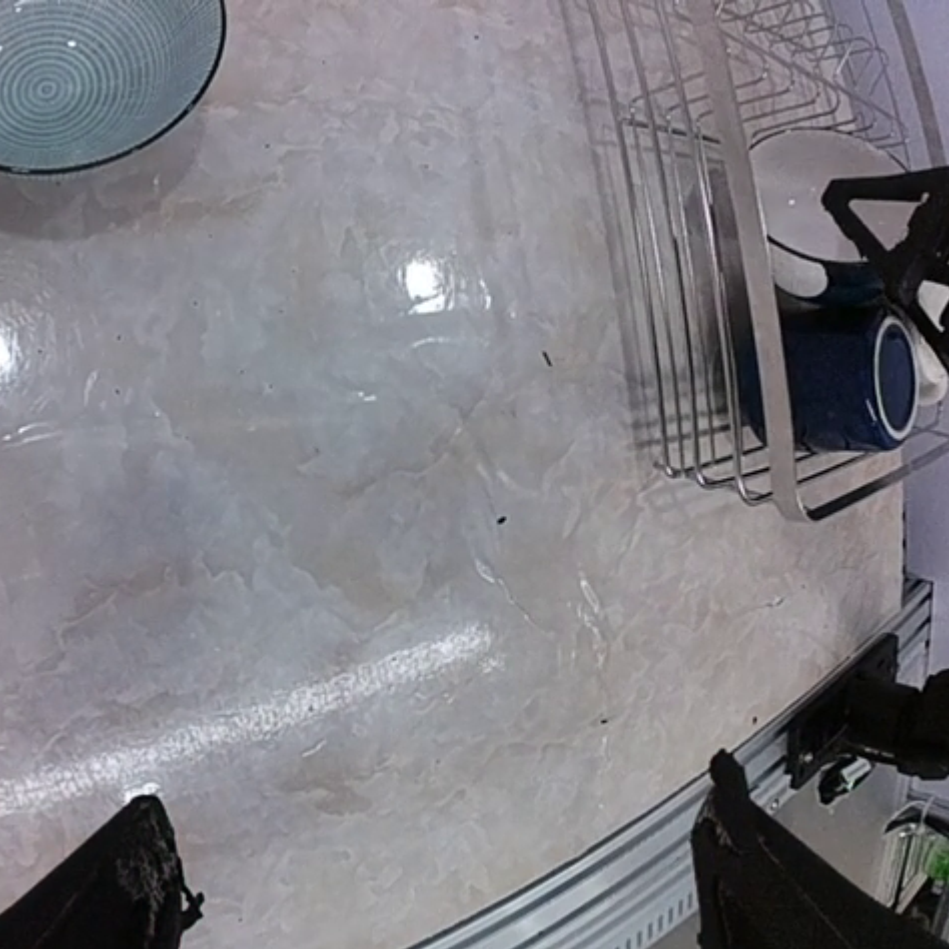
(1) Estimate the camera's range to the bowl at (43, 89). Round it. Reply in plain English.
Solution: The distance from the camera to the bowl at (43, 89) comes out to 22 cm.
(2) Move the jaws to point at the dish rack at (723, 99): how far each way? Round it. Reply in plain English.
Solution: Aiming the tool tip at the dish rack without moving forward requires 13 cm right and 12 cm up.
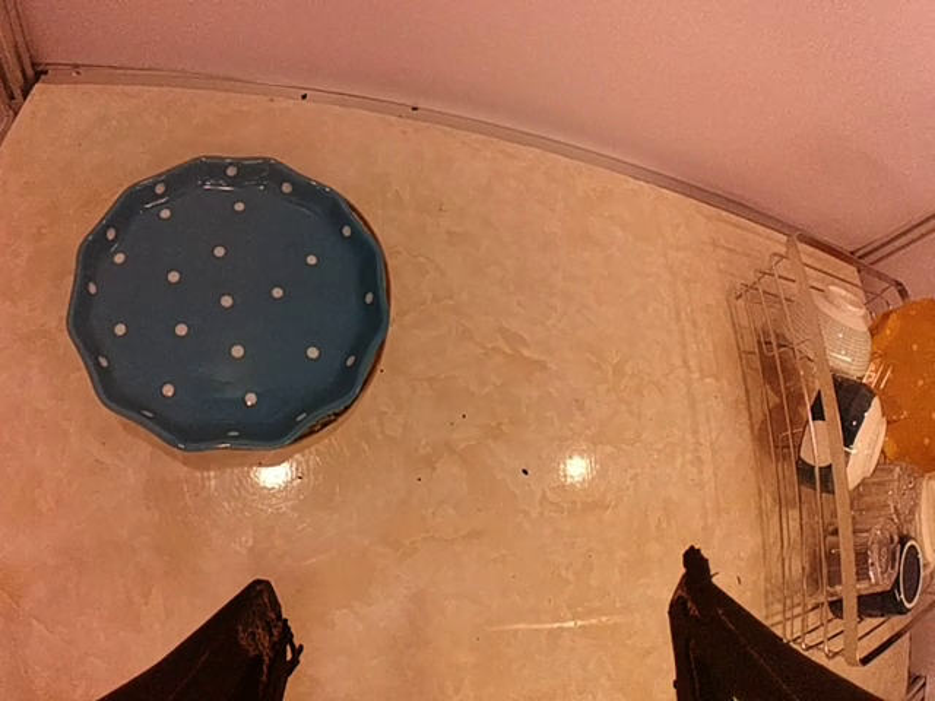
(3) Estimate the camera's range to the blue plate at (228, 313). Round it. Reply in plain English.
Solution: The distance from the camera to the blue plate comes out to 28 cm.
